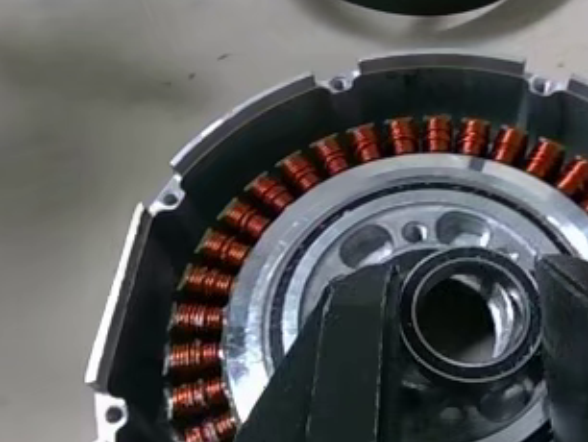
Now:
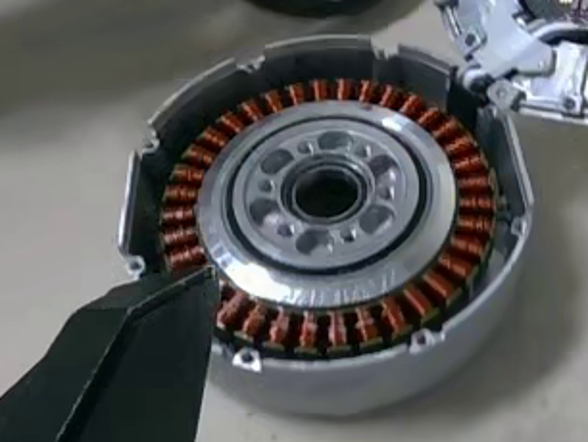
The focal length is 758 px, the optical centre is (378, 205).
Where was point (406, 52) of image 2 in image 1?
[580, 91]
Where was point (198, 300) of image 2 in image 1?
on the gripper
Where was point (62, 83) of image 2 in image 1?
[83, 61]
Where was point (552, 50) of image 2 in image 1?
out of view
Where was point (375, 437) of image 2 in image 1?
out of view
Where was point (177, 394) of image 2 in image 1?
on the gripper
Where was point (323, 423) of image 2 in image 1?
out of view
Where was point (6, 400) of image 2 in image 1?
on the gripper
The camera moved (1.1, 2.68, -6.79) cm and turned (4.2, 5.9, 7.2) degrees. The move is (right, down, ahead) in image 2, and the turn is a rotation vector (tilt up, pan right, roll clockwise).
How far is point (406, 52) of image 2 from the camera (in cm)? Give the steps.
Same point in image 1: (580, 91)
Lens distortion: small
Without the rotation = (580, 91) rotated by (-4.2, -5.9, -7.2) degrees = (485, 130)
Shift in x = 485 - 406 = 79 px
Pixels from centre = 485 - 378 = 107 px
Depth = (focal length * move right - pixels from centre * move ahead) / shift = (758 * 1.1 - 107 * (-6.79)) / 79 = (833.8 - (-726.53)) / 79 = 1560.33 / 79 = 19.8 cm
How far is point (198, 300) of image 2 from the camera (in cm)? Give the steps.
Same point in image 1: it moves with the camera, so can't triangulate
Depth by eye ≈ 9.4 cm
